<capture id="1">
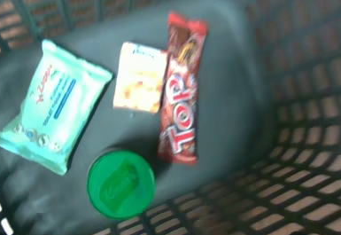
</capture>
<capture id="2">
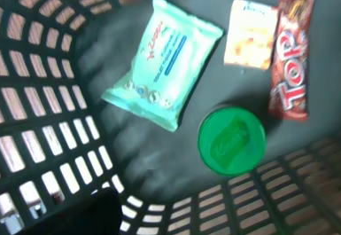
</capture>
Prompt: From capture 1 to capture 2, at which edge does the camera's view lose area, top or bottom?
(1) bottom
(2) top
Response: 2

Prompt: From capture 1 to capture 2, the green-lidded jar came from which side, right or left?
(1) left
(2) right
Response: 1

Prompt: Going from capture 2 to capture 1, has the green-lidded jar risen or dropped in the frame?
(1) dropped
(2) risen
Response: 1

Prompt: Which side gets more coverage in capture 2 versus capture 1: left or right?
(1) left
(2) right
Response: 1

